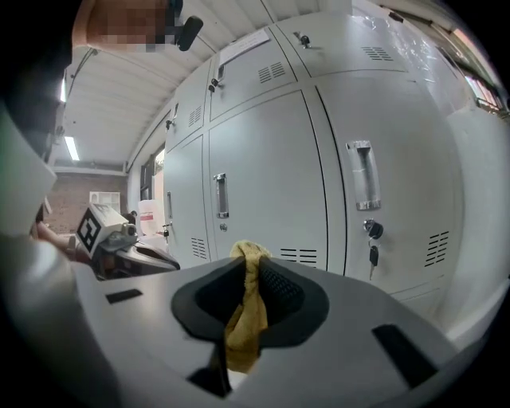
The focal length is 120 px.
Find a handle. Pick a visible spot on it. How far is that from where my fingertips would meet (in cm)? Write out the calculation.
Where the fingertips would meet: at (246, 257), depth ≈ 10.7 cm
Handle: at (221, 202), depth ≈ 29.1 cm
Ahead = object depth - fingertip depth = 29.1 - 10.7 = 18.4 cm
Right of the fingertips ≈ -7.3 cm
Down from the fingertips ≈ -5.0 cm
Straight-line distance = √(ahead² + right² + down²) = √(18.4² + (-7.3)² + (-5.0)²) = 20.4 cm
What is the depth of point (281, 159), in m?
0.219
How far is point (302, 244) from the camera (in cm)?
20.3
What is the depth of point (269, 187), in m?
0.232
